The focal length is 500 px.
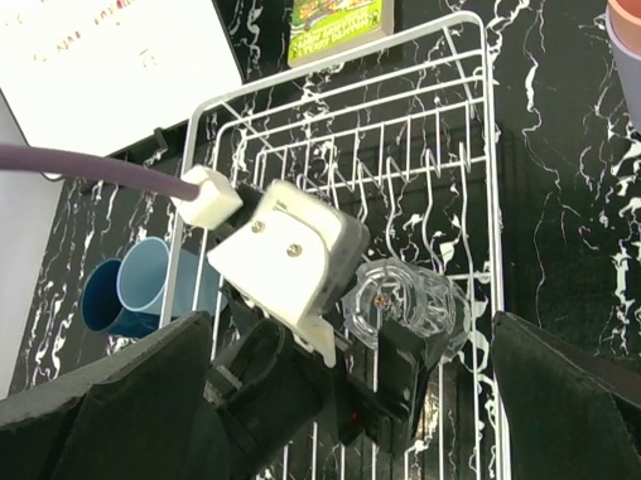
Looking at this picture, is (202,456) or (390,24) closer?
(202,456)

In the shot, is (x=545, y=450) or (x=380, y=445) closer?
(x=545, y=450)

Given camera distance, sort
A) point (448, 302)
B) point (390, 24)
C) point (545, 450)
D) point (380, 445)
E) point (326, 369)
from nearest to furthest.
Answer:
1. point (545, 450)
2. point (326, 369)
3. point (380, 445)
4. point (448, 302)
5. point (390, 24)

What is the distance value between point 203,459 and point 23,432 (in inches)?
3.62

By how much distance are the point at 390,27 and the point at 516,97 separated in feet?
0.594

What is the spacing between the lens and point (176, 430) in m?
0.122

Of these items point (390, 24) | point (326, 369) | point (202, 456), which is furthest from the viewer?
point (390, 24)

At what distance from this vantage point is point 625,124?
0.403 meters

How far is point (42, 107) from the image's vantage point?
778 millimetres

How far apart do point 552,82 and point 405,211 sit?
0.593 ft

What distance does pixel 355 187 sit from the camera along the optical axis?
53.4cm

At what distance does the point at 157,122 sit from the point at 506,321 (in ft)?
2.169

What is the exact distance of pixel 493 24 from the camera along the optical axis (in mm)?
503

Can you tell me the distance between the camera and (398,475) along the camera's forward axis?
1.362 feet

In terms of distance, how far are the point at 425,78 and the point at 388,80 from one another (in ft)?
0.153

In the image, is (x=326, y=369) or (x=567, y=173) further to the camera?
(x=567, y=173)

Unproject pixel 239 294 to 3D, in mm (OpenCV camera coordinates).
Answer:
(-41, 28, 254)

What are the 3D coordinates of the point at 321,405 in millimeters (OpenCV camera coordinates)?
(0, 83, 246)

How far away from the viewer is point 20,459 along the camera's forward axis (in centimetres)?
6.8

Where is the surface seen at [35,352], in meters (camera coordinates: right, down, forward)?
(-0.426, 0.169, 0.759)

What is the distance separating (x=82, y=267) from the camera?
29.86 inches

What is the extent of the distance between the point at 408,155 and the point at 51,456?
1.541 feet

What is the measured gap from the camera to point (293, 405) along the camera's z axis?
0.234 m
